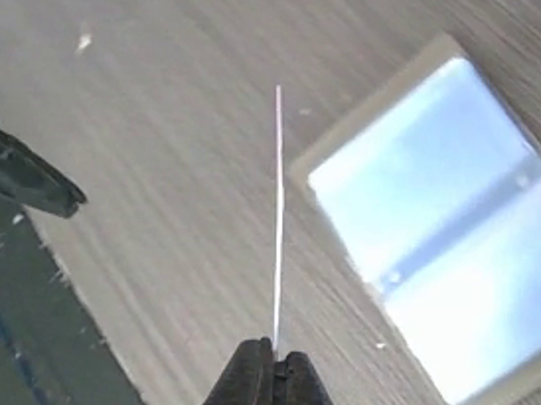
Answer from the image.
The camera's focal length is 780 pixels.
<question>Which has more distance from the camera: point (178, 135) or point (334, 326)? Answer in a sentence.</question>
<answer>I'd go with point (178, 135).</answer>
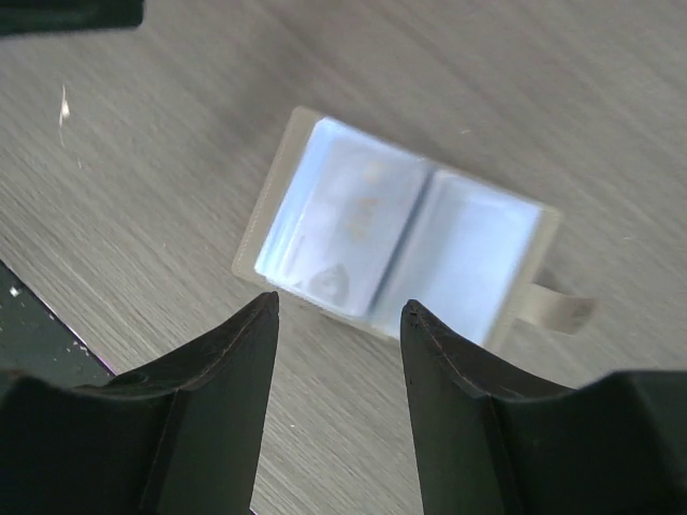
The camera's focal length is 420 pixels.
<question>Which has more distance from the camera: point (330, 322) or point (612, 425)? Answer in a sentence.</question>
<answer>I'd go with point (330, 322).</answer>
